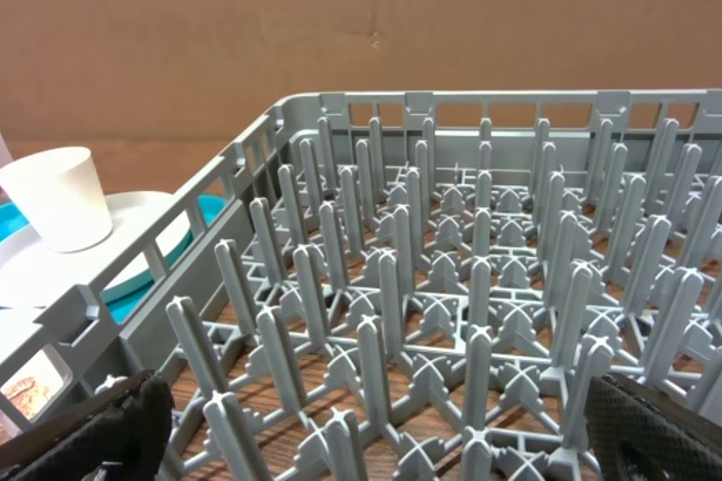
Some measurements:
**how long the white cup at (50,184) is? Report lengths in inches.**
A ruler laid along the white cup at (50,184) would read about 4.0 in.

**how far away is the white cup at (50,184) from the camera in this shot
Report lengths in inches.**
The depth at the white cup at (50,184) is 15.4 in.

